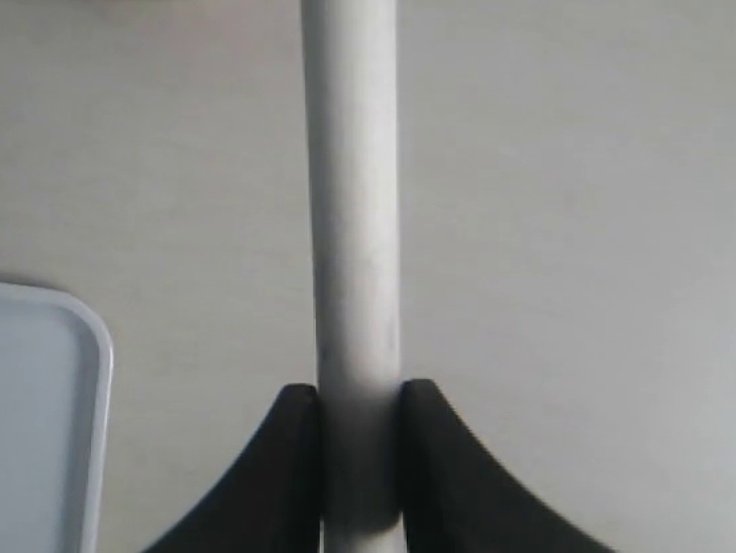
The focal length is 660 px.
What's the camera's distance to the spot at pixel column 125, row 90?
303 millimeters
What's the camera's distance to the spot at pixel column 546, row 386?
329 millimeters
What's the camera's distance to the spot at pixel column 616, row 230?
325 millimeters
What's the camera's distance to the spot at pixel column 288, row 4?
304 millimeters
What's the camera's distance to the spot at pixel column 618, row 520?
338 millimeters
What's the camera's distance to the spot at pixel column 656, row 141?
322 millimeters
